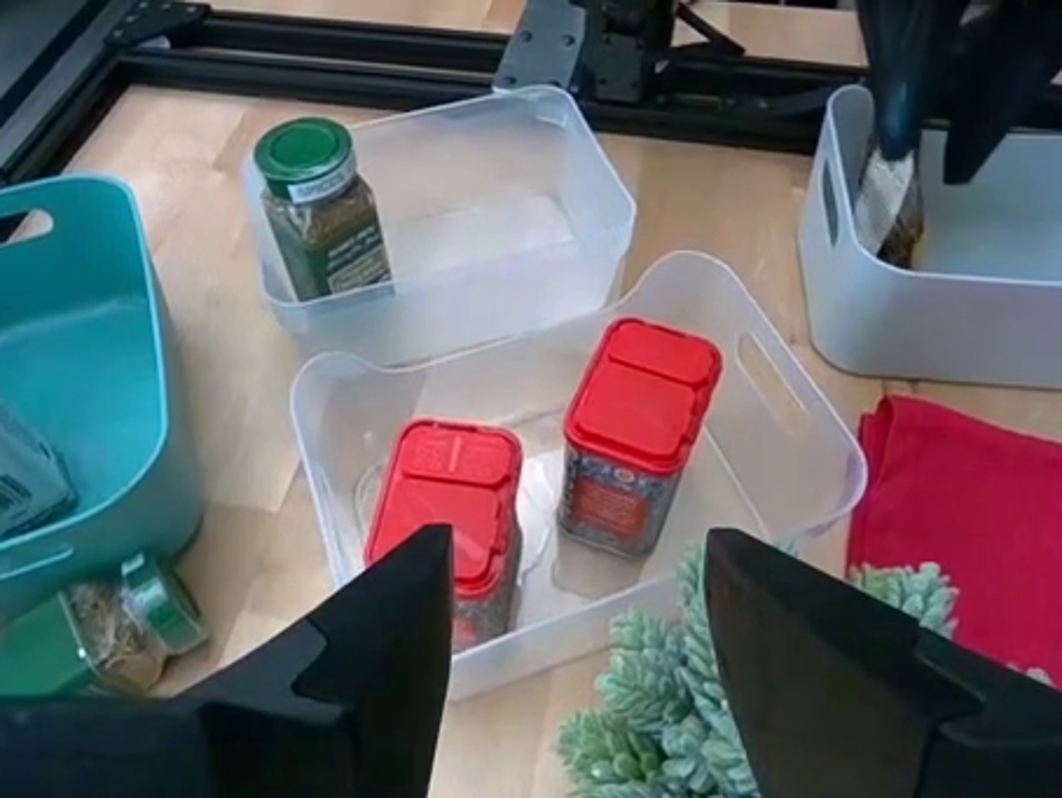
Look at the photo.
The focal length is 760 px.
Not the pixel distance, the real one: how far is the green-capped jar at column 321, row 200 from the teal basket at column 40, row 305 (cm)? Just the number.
19.7
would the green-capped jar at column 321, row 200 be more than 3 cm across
yes
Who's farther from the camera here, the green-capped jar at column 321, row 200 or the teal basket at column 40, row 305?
teal basket
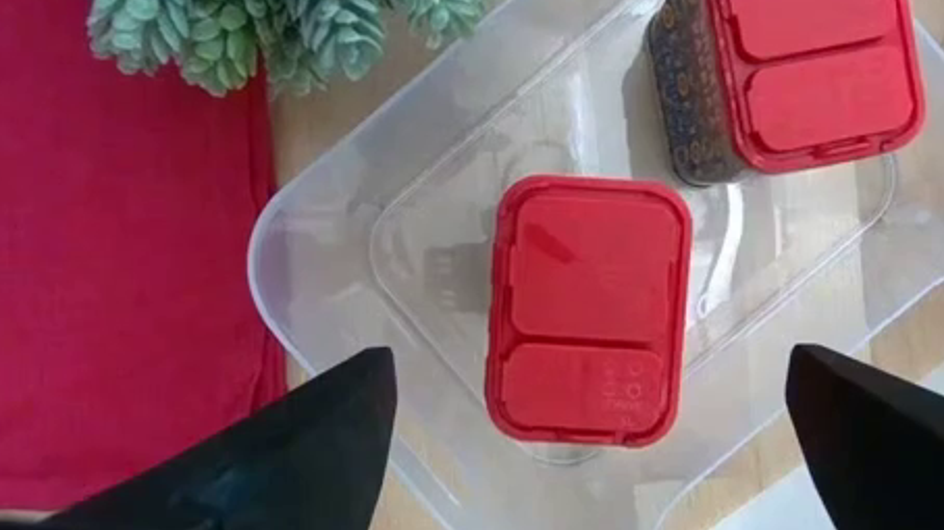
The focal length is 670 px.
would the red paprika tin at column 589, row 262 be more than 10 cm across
no
